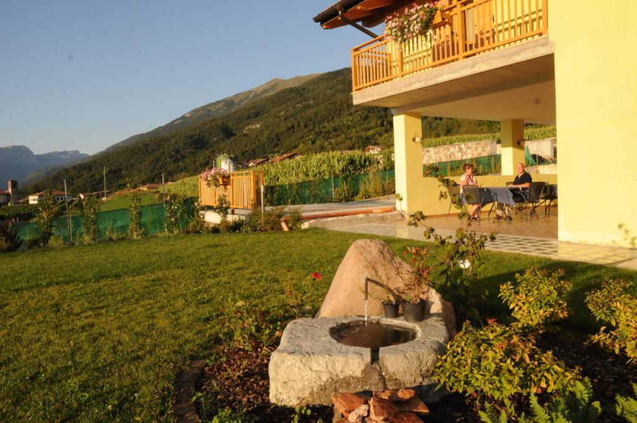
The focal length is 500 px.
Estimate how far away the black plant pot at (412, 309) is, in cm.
365.2
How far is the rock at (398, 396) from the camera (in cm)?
280.3
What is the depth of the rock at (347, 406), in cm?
272.7
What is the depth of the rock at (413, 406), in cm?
273.6
